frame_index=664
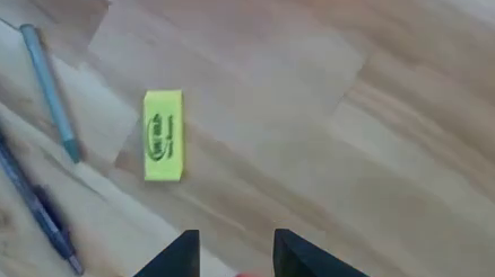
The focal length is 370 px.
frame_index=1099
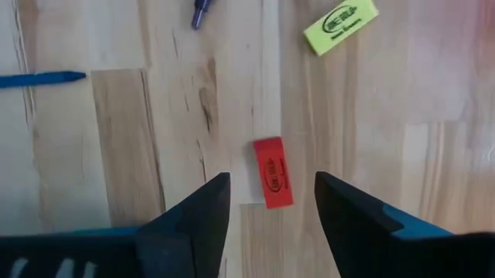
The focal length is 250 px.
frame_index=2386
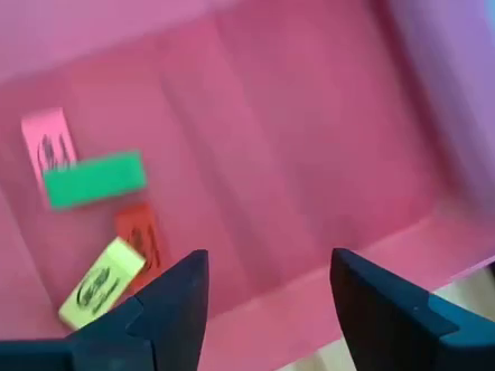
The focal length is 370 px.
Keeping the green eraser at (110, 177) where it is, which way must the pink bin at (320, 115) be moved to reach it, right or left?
Left
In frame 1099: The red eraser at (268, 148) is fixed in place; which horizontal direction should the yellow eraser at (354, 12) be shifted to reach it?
Left
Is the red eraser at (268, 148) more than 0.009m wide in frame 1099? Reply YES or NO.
YES
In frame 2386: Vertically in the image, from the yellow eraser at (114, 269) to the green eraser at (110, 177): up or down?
Up
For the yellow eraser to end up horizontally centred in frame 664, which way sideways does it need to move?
Right
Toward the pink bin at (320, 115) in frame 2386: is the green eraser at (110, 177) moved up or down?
Up
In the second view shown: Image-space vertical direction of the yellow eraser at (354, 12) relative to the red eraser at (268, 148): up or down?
Up
